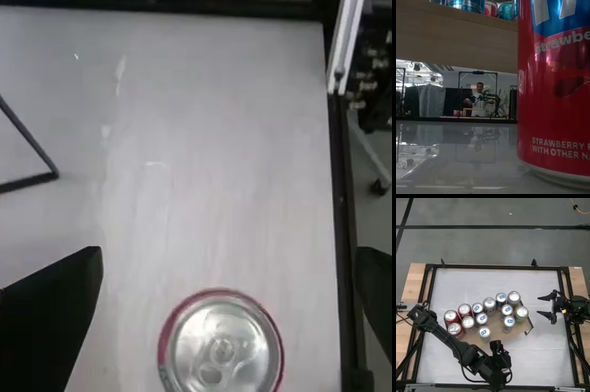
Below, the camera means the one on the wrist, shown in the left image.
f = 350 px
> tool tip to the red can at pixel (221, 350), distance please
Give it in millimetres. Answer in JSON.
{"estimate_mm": 81}
